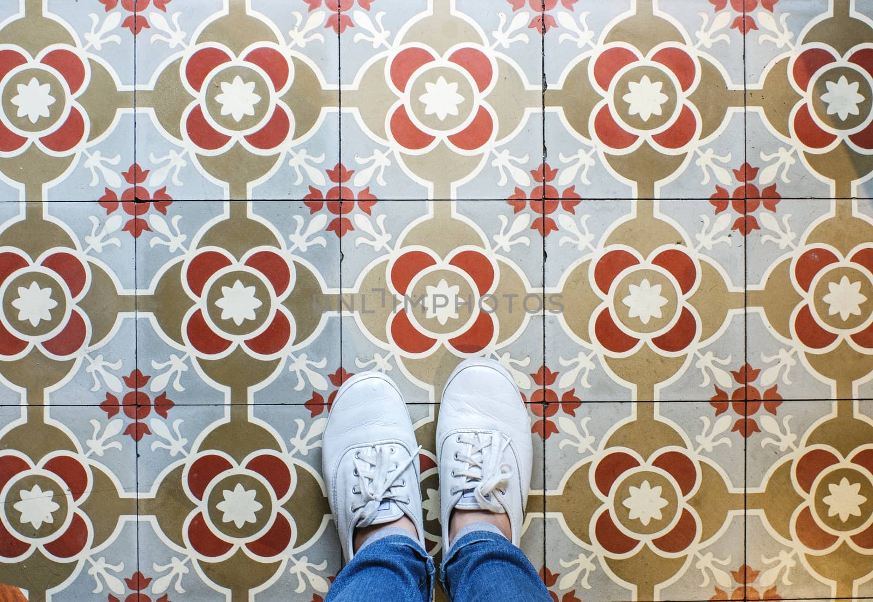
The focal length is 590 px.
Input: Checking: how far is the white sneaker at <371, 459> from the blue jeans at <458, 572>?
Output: 14.1 cm
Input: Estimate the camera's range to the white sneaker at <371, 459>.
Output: 61.9 cm
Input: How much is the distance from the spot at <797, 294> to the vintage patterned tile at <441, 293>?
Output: 38.2 cm
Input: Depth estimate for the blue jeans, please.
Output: 55.2 cm
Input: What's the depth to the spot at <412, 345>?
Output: 62.8 cm
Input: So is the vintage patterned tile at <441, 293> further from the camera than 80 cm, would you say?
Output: nope
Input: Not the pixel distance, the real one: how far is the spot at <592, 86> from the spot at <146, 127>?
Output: 47.5 cm
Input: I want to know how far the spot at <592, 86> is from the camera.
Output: 62.8 cm
